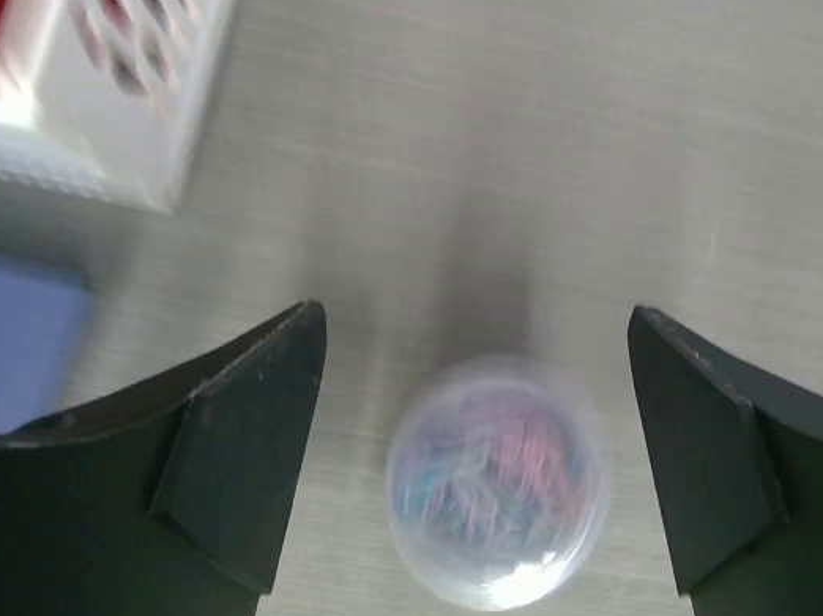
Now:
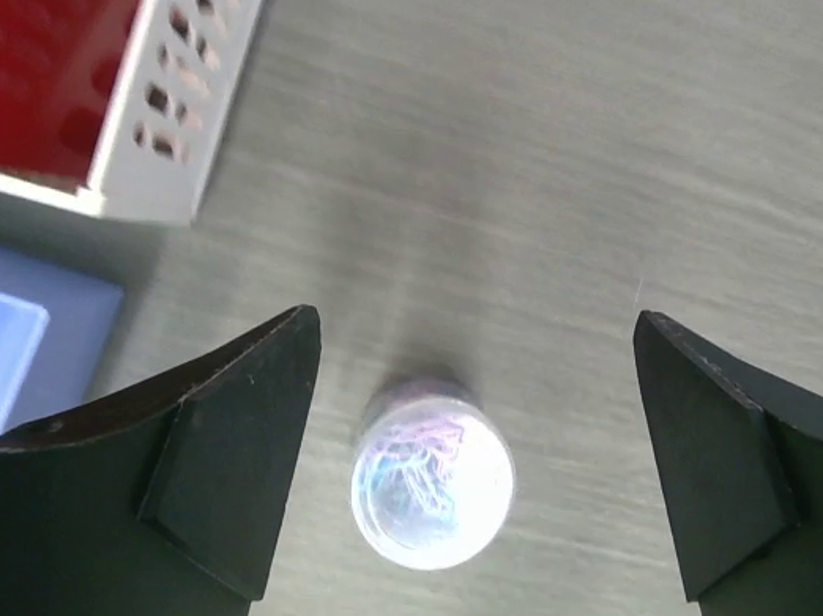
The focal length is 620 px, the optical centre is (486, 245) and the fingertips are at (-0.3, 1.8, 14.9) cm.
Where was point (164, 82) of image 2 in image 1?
out of view
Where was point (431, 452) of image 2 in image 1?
[487, 456]
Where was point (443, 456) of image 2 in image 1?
[504, 459]
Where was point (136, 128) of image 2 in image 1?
[85, 29]
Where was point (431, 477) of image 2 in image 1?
[491, 490]
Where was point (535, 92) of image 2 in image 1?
[562, 40]
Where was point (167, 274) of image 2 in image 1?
[144, 272]
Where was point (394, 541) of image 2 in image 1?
[453, 576]
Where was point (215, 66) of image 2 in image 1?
[191, 14]
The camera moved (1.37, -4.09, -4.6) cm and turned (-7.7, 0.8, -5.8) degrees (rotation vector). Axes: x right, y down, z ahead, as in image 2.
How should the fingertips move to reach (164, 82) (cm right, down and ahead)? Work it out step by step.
Same point in image 1: out of view, so can't triangulate
Depth ≈ 18.6 cm
Right of the camera = (x - centre x) * depth / focal length = (164 - 486) * 18.6 / 620 = -9.7 cm
Down from the camera = (y - centre y) * depth / focal length = (82 - 245) * 18.6 / 620 = -4.9 cm
Offset = (right, down, depth) - fingertips = (-9.7, -4.9, 18.6) - (-0.3, 1.8, 14.9) = (-9.4, -6.7, 3.7) cm
Would closing now pinch that exact spot? no
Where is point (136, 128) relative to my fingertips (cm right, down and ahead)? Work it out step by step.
Same point in image 1: (85, 29)
Lens distortion: small
Corrected for the turn = (85, 29) rotated by (7.7, -0.8, 5.8) degrees = (76, -116)
Parallax in y = -116 - 128 = -244 px
Pixels from centre = -116 - 245 = -361 px
Depth = (focal length * move down - pixels from centre * move ahead) / parallax = (620 * (-4.09) - (-361) * (-4.6)) / (-244) = (-2535.8 - 1660.6) / (-244) = -4196.4 / (-244) = 17.2 cm
Right of the camera = (x - centre x) * depth / focal length = (136 - 486) * 17.2 / 620 = -9.7 cm
Down from the camera = (y - centre y) * depth / focal length = (128 - 245) * 17.2 / 620 = -3.2 cm
Offset = (right, down, depth) - fingertips = (-9.7, -3.2, 17.2) - (-0.3, 1.8, 14.9) = (-9.4, -5.0, 2.3) cm
Would closing now pinch that exact spot? no
